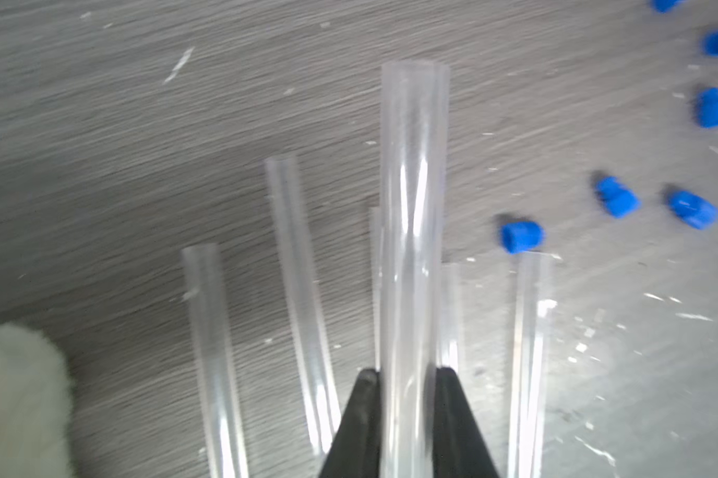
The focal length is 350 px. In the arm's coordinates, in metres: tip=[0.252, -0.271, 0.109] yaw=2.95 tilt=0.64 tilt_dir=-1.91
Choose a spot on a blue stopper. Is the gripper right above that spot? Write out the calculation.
Blue stopper: at (522, 235)
Going straight down, the gripper lands at: (397, 391)
Offset right in the image ≈ 0.078 m
Offset up in the image ≈ 0.045 m
Image right, in the arm's axes = (cos(yaw), sin(yaw)) = (cos(2.95), sin(2.95)) = (-0.982, 0.190)
Image up, in the arm's axes = (-sin(yaw), cos(yaw)) = (-0.190, -0.982)
Move = offset right × image right + offset up × image up = 0.078 × (-0.982, 0.190) + 0.045 × (-0.190, -0.982) = (-0.085, -0.029) m
New position = tip + move = (0.252, -0.271) + (-0.085, -0.029) = (0.167, -0.300) m
Distance to move = √((-0.085)² + (-0.029)²) = 0.090 m
Lined up (within 0.02 m)? 0.090 ≥ 0.02, so no
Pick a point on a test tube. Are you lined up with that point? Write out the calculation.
Test tube: at (201, 259)
Going straight down, the gripper lands at: (397, 391)
Offset right in the image ≈ -0.093 m
Offset up in the image ≈ 0.034 m
Image right, in the arm's axes = (cos(yaw), sin(yaw)) = (cos(2.95), sin(2.95)) = (-0.982, 0.190)
Image up, in the arm's axes = (-sin(yaw), cos(yaw)) = (-0.190, -0.982)
Move = offset right × image right + offset up × image up = -0.093 × (-0.982, 0.190) + 0.034 × (-0.190, -0.982) = (0.085, -0.051) m
New position = tip + move = (0.252, -0.271) + (0.085, -0.051) = (0.337, -0.322) m
Distance to move = √(0.085² + (-0.051)²) = 0.099 m
Lined up (within 0.02 m)? 0.099 ≥ 0.02, so no
